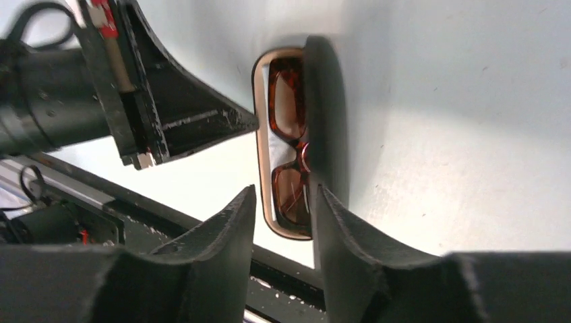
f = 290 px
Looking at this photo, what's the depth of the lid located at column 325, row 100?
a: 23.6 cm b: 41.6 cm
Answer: a: 23.6 cm
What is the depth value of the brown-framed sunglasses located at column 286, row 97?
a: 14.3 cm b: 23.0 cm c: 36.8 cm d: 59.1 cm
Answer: b: 23.0 cm
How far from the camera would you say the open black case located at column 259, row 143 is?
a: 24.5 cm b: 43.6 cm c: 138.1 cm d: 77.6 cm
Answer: a: 24.5 cm
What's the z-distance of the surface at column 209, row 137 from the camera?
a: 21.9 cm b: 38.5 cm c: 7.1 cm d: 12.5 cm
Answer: a: 21.9 cm
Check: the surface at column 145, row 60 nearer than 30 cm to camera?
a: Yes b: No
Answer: a: Yes
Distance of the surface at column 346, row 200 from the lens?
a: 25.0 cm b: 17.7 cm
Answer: a: 25.0 cm
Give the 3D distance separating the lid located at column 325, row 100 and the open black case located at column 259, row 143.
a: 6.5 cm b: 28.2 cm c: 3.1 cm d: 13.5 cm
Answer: a: 6.5 cm
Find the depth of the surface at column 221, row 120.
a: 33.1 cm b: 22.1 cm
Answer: b: 22.1 cm
